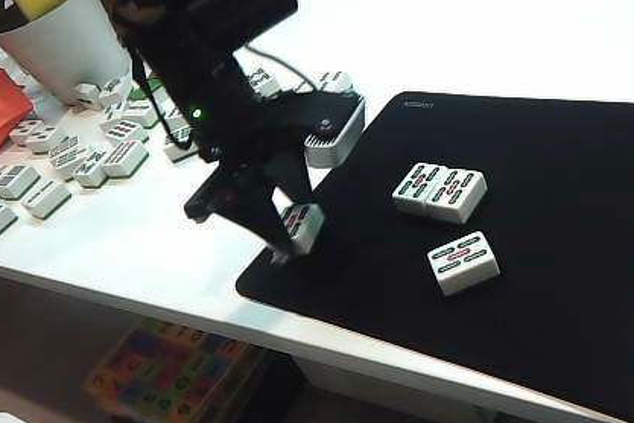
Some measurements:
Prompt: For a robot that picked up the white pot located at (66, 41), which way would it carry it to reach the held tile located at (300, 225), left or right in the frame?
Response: right

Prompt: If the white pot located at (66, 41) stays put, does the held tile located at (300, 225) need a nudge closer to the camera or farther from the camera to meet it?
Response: farther

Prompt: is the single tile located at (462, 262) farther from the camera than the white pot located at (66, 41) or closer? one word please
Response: closer

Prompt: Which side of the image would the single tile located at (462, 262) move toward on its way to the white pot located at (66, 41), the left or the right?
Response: left

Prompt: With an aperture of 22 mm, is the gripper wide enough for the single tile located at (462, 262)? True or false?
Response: false

